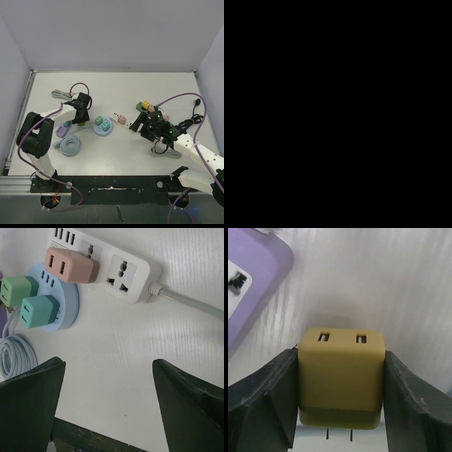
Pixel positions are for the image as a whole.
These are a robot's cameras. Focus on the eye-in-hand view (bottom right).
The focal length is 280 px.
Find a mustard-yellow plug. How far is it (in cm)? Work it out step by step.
Location: (341, 375)
Edge pixels: (338, 428), (342, 329)
Size in the image = √((342 − 338)² + (428 − 329)²) = 99 px
True size ≈ 4.8 cm
Distance from the camera = focal length × true size ÷ size in the image = 280 × 4.8 ÷ 99 = 13.6 cm
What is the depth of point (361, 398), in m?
0.127
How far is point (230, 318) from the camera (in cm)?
13.0
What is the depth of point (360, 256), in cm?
14.9
